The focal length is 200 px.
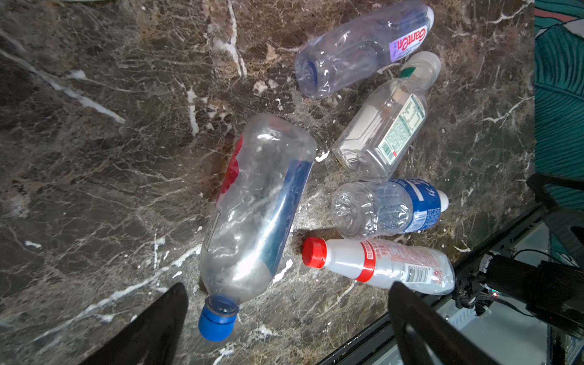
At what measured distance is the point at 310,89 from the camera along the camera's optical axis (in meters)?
0.21

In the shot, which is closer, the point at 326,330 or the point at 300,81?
the point at 300,81

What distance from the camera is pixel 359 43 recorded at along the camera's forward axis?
0.19m

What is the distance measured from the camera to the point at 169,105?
7.21 inches

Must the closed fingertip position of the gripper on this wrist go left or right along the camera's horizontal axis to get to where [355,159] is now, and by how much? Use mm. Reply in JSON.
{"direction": "right", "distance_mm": 75}

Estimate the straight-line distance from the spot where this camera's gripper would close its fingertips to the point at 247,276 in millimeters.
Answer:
76

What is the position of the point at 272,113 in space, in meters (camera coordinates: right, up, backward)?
(-0.015, 0.063, -0.220)

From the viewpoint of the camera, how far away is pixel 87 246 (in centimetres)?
16.9

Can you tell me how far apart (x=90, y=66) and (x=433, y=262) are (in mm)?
399

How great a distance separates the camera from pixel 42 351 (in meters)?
0.16

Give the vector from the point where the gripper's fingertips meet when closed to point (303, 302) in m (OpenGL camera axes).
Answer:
(0.022, -0.096, -0.161)

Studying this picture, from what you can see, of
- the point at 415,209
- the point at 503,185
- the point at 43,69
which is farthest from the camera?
the point at 503,185

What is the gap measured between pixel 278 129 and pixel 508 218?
57.5cm

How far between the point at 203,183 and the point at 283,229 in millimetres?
91

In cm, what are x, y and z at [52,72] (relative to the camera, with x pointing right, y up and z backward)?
(-17.4, 7.2, -15.2)

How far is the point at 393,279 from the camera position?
0.24 meters

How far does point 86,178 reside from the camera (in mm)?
165

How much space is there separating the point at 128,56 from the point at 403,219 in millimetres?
299

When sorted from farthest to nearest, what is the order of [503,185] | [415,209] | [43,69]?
[503,185] > [415,209] > [43,69]

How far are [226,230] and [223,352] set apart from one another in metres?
0.16

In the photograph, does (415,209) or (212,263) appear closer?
(212,263)

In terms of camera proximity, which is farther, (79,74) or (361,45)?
(361,45)

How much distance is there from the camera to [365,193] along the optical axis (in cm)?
21.5

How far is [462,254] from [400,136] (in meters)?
0.32

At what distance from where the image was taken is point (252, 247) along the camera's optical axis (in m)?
0.16

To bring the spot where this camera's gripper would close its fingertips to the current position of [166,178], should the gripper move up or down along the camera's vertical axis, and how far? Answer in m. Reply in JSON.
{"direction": "up", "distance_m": 0.049}

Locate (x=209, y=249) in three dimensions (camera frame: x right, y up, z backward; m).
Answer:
(-0.057, -0.051, -0.152)
